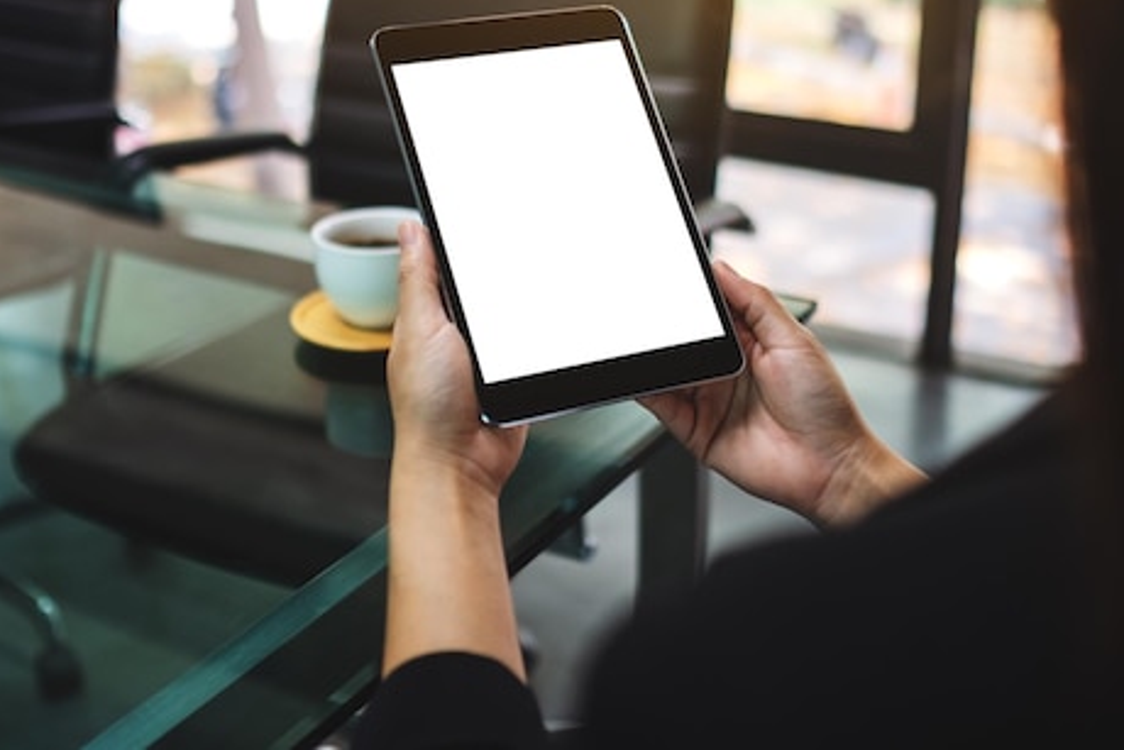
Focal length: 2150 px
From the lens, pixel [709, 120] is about 148.6 cm away.
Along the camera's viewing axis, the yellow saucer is 123.5 cm out.
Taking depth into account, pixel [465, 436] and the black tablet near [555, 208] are 14.2 cm apart.
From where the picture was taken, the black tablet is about 106.2 cm away.
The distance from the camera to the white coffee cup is 117.8 cm.
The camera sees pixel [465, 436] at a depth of 97.7 cm.
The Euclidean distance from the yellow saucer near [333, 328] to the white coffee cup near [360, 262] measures 7.1 cm.
